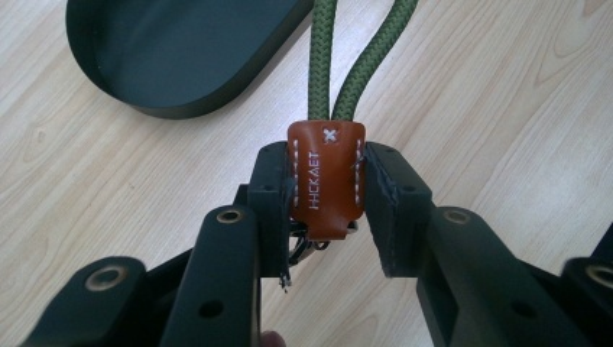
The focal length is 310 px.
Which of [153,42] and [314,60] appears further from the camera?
[153,42]

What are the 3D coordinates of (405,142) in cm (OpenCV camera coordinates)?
(7.7, -2.5, 24.5)

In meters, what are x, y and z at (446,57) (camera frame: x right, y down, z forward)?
(0.112, -0.094, 0.251)

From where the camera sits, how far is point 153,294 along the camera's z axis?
65mm

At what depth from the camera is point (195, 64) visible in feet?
0.856

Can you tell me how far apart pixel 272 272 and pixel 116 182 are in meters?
0.223

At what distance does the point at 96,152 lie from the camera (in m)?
0.255

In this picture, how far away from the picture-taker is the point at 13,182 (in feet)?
0.836

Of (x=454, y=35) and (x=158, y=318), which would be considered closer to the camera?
(x=158, y=318)

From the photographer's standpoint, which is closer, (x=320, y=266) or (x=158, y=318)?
(x=158, y=318)

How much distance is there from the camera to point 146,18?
0.268 m

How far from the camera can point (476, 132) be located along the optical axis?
24.3cm

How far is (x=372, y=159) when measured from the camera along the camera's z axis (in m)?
0.093

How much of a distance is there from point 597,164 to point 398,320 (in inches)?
7.55

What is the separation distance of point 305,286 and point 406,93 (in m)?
0.170

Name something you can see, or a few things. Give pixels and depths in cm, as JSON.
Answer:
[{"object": "tray", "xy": [179, 65], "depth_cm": 26.1}]

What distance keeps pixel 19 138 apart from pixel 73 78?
65mm

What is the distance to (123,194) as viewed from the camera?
250 mm
